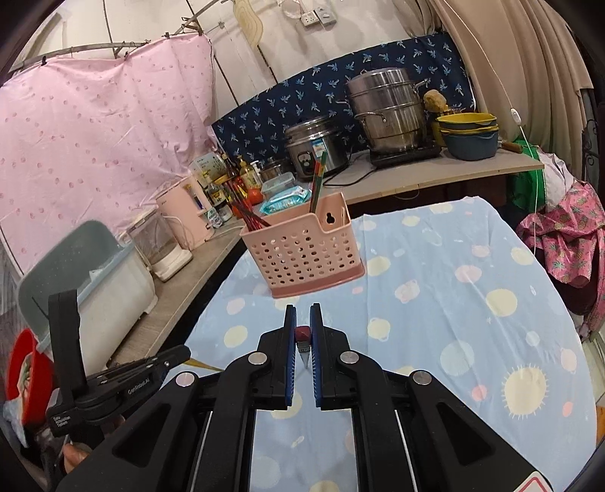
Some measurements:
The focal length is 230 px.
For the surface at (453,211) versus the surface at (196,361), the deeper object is the surface at (453,211).
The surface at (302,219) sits 0.360 m from the camera.
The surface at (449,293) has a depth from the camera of 0.299 m.
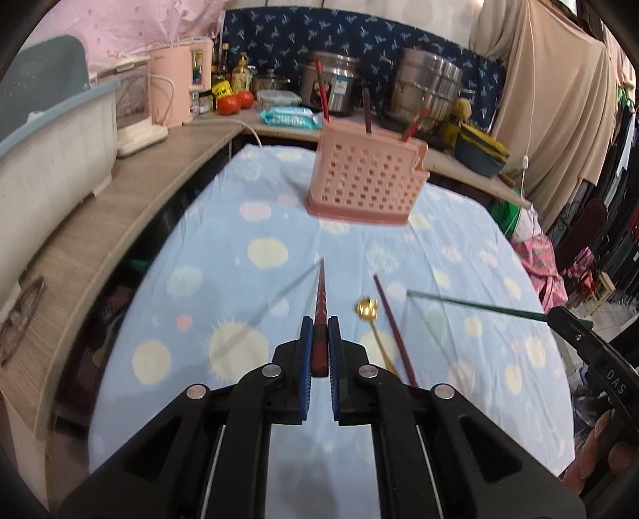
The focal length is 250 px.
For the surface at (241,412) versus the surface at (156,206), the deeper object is the surface at (156,206).
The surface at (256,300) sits 0.258 m from the camera.
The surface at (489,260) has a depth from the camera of 0.405 m.
